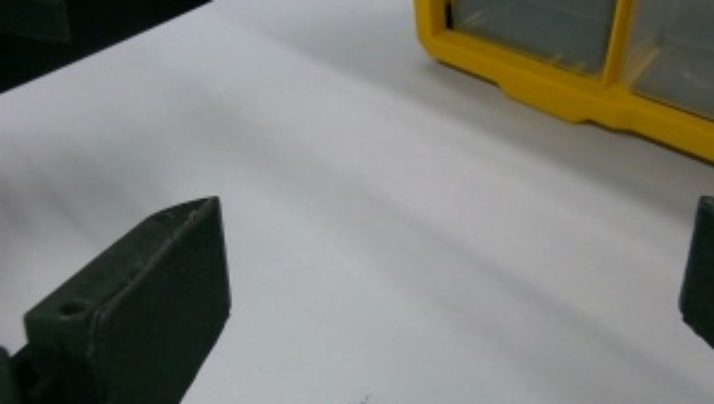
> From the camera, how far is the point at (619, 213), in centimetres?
about 24.3 centimetres
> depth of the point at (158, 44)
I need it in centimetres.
about 45.7 centimetres
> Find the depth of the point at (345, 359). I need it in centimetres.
about 21.7 centimetres
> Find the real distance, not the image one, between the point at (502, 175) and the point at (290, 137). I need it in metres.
about 0.136 metres
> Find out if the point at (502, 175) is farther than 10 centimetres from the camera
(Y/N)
Y
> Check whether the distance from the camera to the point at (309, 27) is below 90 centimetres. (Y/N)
Y
